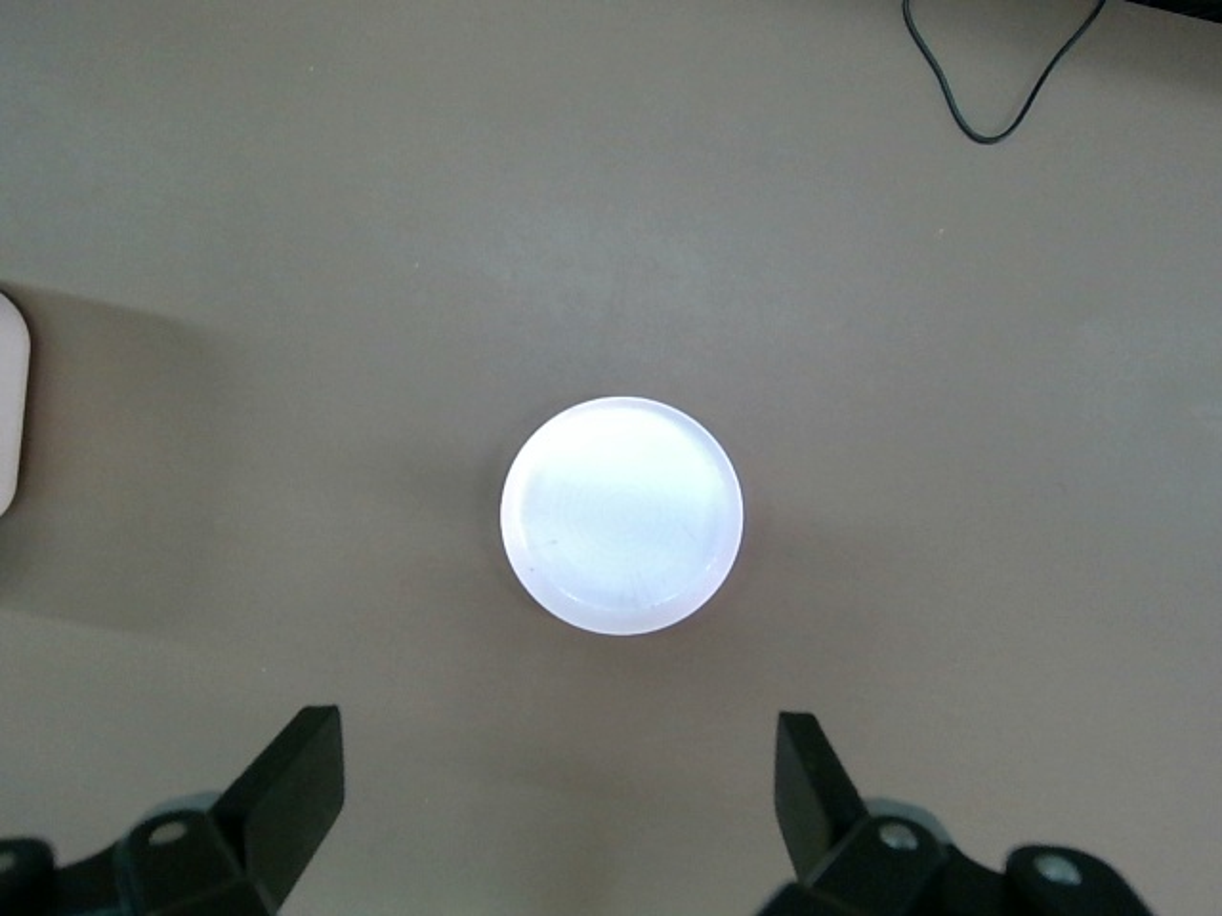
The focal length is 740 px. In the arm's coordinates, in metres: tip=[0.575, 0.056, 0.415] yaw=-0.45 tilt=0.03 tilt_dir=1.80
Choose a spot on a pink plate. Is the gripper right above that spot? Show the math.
Pink plate: pixel (621, 514)
Going straight down, the gripper lands at: (606, 489)
Error right in the image ≈ 0.011 m
Error up in the image ≈ -0.020 m
Image right, in the arm's axes = (cos(yaw), sin(yaw)) = (cos(-0.45), sin(-0.45)) = (0.900, -0.435)
Image up, in the arm's axes = (-sin(yaw), cos(yaw)) = (0.435, 0.900)
Move = error right × image right + error up × image up = 0.011 × (0.900, -0.435) + (-0.020) × (0.435, 0.900) = (0.001, -0.023) m
New position = tip + move = (0.575, 0.056) + (0.001, -0.023) = (0.576, 0.033) m
Length of the move = √(0.001² + (-0.023)²) = 0.023 m
Lined up (within 0.02 m)? 0.023 ≥ 0.02, so no
